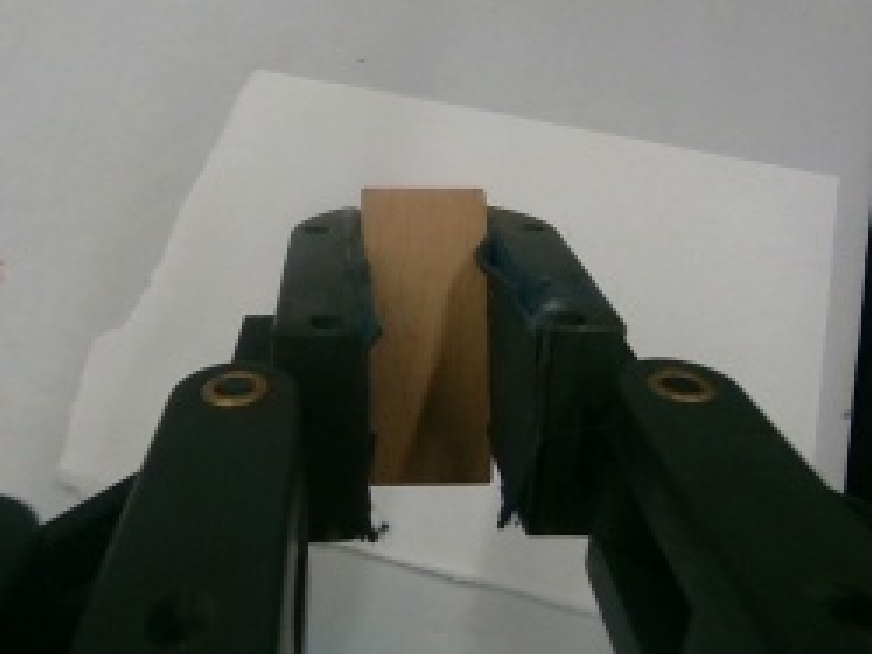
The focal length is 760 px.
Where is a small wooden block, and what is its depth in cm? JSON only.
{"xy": [425, 327], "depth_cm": 10.0}
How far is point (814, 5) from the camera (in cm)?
18.4
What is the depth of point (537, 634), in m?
0.152
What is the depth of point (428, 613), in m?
0.154
